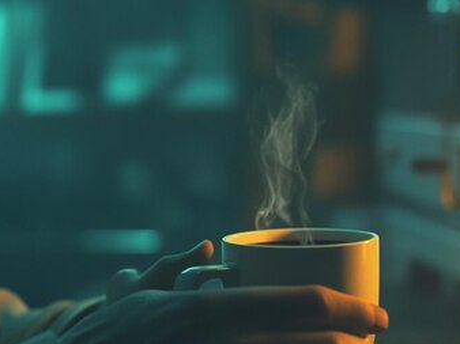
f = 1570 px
the coffee cup at pixel column 296, row 261 observed depth ... 35.1 inches.
point column 355, row 314 observed depth ... 34.2 inches.
point column 349, row 306 observed depth ... 34.1 inches.
point column 222, row 301 observed depth ... 33.0 inches.
point column 313, row 254 observed depth ... 35.1 inches.
